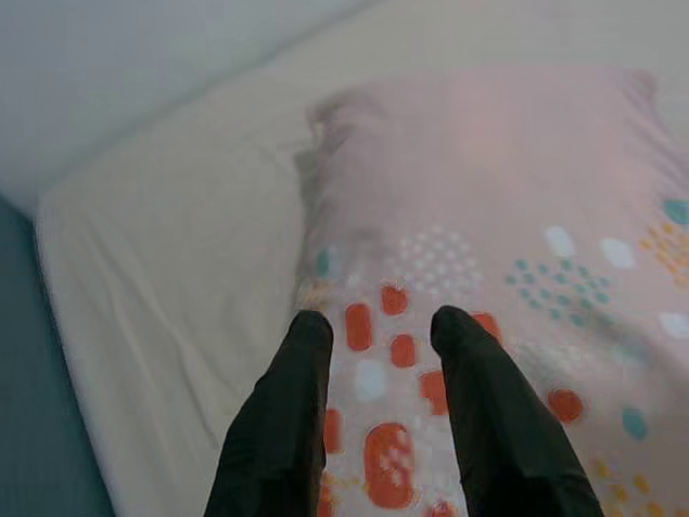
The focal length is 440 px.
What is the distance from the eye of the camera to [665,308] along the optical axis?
0.27 metres

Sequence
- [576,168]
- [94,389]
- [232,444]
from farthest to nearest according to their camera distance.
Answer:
[94,389], [576,168], [232,444]

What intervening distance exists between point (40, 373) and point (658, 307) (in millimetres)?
602

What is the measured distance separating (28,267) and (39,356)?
0.19m

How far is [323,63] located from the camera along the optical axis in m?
0.83

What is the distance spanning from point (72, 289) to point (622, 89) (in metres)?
0.71

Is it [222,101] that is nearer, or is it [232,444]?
[232,444]

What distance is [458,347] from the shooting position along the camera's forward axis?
9.3 centimetres

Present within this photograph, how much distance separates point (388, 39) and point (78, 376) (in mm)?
757

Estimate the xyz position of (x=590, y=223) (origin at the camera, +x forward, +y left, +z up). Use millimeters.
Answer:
(312, -176, 25)

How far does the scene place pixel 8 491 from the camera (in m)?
0.36

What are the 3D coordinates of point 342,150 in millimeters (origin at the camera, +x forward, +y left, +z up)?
(444, 2, 109)

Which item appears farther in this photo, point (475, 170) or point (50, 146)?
point (50, 146)

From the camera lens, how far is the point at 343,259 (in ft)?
1.19

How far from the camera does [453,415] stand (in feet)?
0.30

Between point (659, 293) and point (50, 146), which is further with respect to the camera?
point (50, 146)

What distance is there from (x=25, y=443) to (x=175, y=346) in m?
0.16

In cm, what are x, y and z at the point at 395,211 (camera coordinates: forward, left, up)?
(35.4, -4.1, 3.8)

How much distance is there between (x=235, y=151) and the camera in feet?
2.40

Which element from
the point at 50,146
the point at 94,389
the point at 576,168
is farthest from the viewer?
the point at 50,146

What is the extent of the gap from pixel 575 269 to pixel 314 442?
0.27 meters

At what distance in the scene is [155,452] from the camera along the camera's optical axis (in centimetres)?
45.9

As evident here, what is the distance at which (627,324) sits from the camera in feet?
0.88
